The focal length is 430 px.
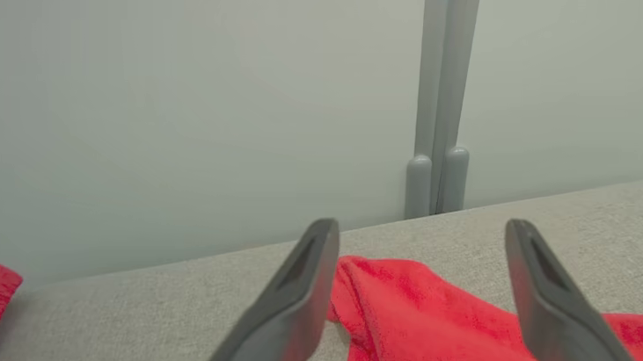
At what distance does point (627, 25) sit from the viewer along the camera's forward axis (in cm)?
56.2

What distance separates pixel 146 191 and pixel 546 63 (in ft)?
1.863

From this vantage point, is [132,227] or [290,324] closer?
[290,324]

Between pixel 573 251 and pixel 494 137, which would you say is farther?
pixel 494 137

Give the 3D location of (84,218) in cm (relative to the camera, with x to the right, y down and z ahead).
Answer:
(-28.9, 4.8, 59.4)

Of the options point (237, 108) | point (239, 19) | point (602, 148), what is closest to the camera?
point (239, 19)

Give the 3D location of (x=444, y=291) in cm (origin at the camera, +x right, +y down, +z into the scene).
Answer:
(7.5, 6.8, 25.1)

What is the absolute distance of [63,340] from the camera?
28.4cm

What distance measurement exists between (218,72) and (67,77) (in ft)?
0.482

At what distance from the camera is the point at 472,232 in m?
0.334

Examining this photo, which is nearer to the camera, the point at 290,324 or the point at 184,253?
the point at 290,324

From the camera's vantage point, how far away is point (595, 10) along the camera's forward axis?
544 millimetres

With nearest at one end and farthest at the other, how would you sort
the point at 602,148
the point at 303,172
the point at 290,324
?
the point at 290,324 → the point at 303,172 → the point at 602,148

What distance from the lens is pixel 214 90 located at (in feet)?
1.735

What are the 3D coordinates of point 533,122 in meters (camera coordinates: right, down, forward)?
(0.333, -0.094, 0.637)

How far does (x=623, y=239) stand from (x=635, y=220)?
0.036 metres

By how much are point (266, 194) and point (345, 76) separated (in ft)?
0.645

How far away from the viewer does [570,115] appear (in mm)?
640

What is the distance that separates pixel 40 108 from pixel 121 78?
89mm

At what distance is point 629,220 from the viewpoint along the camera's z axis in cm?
32.3

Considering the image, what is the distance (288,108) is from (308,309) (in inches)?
19.12

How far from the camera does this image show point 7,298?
300 mm

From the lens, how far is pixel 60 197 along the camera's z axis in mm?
572
